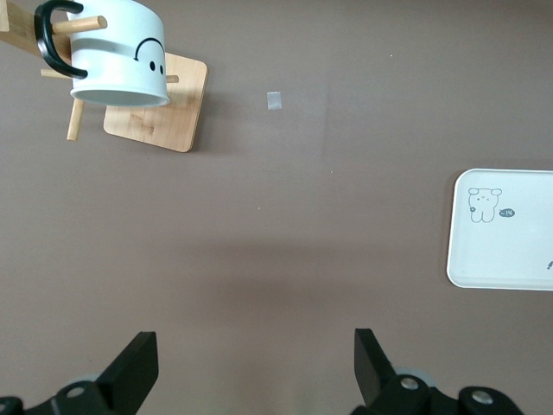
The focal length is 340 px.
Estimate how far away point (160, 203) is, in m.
0.620
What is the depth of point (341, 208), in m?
0.612
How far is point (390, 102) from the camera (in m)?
0.585
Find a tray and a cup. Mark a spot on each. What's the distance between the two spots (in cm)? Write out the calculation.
Tray: pixel (502, 220), depth ≈ 60.5 cm
Cup: pixel (117, 69), depth ≈ 31.2 cm
Offset across the image ≈ 57.8 cm
Depth offset = 60.5 - 31.2 = 29.3 cm
Straight-line distance = √(offset across the image² + depth offset²) = √(57.8² + 29.3²) = 64.8 cm
